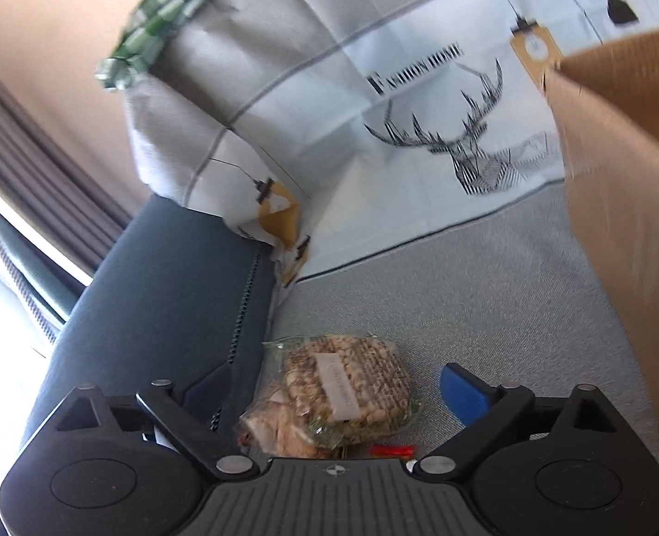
Let me know whether the spot at pixel <350, 384> is farther from the camera than 0.092 m. (yes/no)
yes
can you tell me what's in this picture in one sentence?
an open black gripper faces a couch with a grey seat and dark blue arm, where there are some clear-wrapped packages, a printed cover and a cardboard box.
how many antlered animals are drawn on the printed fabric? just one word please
one
Measure the spot at <188, 314> to the spot at pixel <350, 384>, straight line. Give it in metres.
0.174 m
Tell me which of the spot at <525, 178> and the spot at <588, 375> is more distant from the lens.
the spot at <525, 178>
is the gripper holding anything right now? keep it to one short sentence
no, its jaws are open and it isn't holding anything.
